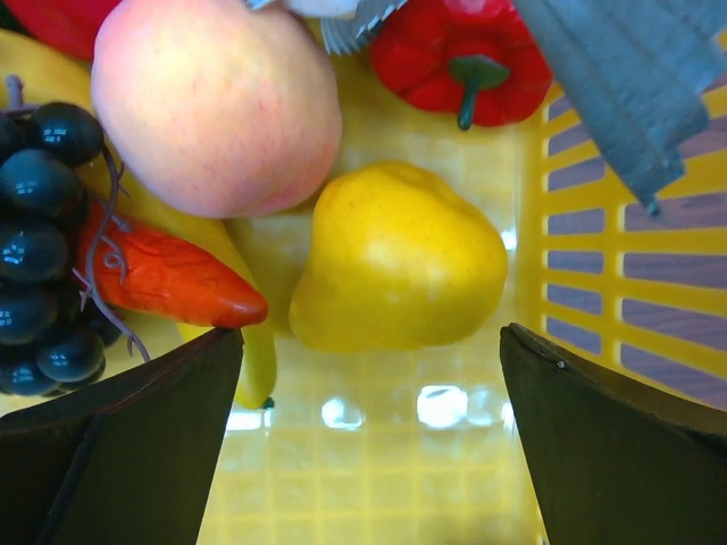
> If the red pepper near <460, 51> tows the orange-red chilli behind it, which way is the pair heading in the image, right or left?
Right
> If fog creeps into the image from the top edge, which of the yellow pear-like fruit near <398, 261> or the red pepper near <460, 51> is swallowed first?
The red pepper
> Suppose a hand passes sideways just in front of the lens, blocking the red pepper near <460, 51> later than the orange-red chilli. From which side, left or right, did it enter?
Left
